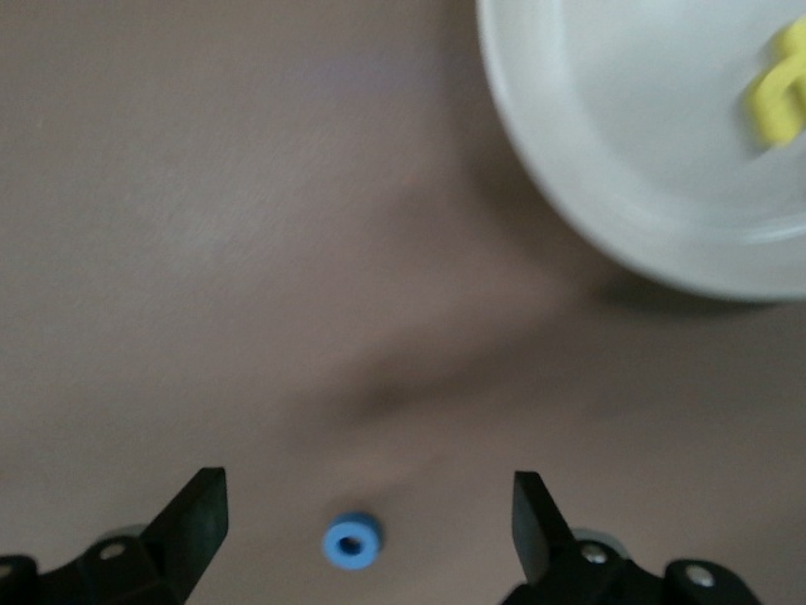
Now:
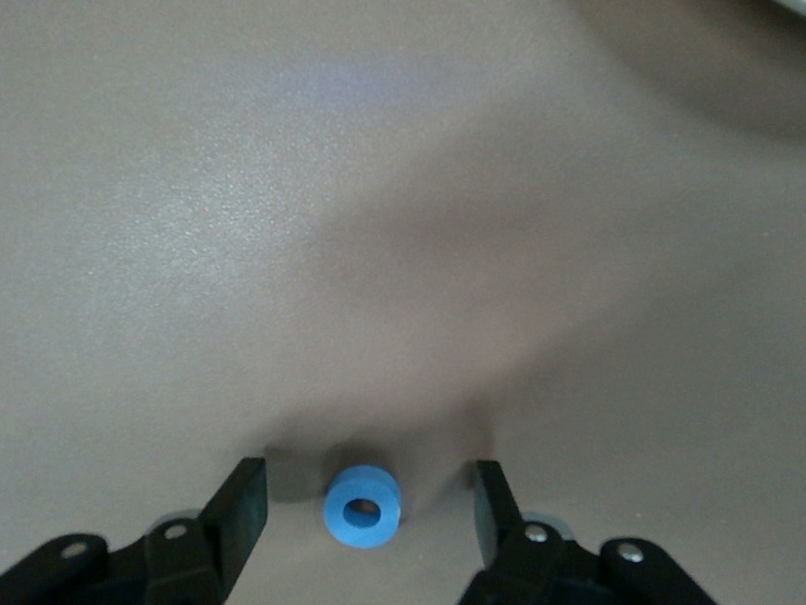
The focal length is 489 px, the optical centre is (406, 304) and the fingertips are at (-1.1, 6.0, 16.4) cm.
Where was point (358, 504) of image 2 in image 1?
[347, 540]
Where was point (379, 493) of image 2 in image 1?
[362, 534]
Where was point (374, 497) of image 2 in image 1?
[358, 536]
